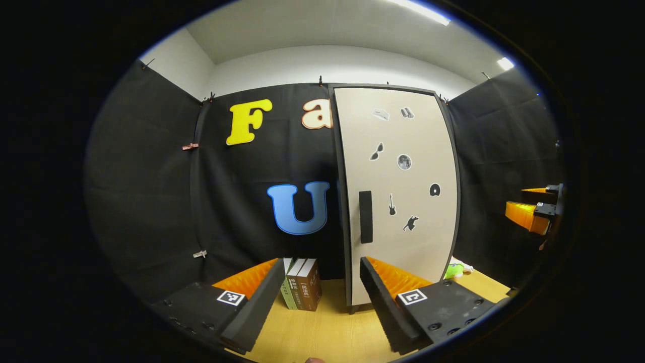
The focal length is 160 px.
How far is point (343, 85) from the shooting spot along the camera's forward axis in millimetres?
403

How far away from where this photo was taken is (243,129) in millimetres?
782

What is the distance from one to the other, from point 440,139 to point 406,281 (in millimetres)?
475

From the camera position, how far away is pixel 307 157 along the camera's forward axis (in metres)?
0.827

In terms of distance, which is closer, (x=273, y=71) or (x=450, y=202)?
(x=450, y=202)

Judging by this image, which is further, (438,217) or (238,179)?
(238,179)

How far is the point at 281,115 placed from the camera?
82.1cm

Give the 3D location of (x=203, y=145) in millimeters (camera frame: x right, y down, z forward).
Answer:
(-680, -249, 723)

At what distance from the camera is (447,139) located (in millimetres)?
369

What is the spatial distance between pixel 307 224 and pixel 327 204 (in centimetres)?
15.7

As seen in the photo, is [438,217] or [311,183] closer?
[438,217]

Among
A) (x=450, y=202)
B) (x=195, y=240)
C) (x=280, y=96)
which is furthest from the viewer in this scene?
(x=280, y=96)

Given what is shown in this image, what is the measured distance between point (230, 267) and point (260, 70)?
150.6 centimetres

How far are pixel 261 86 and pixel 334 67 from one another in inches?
20.99

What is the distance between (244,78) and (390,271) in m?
1.319

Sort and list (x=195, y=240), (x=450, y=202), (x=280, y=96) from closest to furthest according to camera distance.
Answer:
(x=450, y=202)
(x=195, y=240)
(x=280, y=96)

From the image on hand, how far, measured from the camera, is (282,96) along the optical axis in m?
0.825

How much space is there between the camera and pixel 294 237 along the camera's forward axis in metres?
0.801

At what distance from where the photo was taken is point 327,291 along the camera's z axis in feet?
2.175

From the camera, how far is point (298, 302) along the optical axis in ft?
1.596

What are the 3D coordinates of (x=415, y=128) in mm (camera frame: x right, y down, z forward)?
(271, -179, 378)

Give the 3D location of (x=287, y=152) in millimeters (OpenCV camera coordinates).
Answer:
(-174, -184, 818)

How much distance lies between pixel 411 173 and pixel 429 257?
1.040 ft
